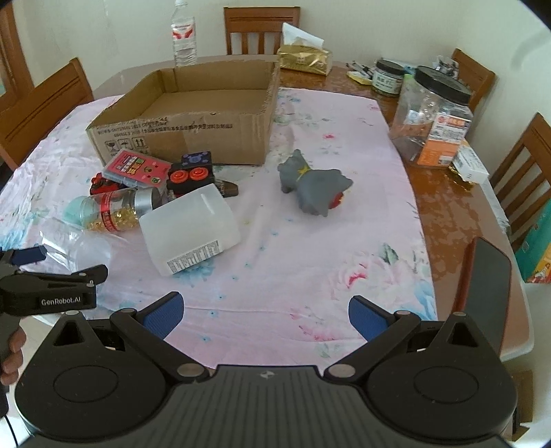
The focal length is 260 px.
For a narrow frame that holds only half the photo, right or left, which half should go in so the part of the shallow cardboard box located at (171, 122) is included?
Left.

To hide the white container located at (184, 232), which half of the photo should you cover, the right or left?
Left.

